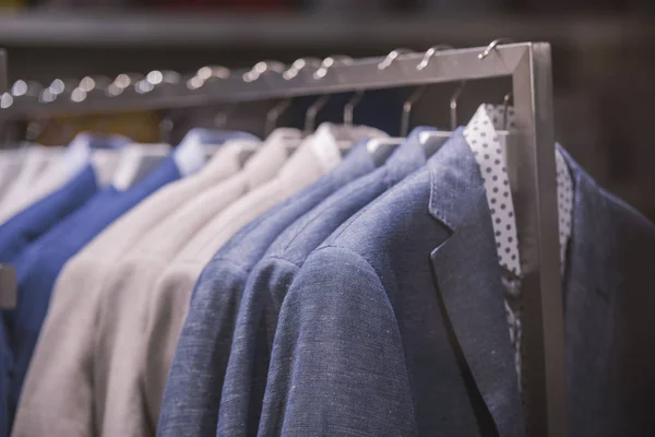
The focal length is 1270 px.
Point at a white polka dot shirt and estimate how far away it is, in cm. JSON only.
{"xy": [505, 205], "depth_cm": 129.4}
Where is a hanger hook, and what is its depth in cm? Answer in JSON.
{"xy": [419, 89], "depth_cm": 139.3}
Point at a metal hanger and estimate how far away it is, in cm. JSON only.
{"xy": [325, 97], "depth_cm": 156.9}
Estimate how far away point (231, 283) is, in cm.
127.2
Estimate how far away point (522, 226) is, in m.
1.302
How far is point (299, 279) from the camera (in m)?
1.195
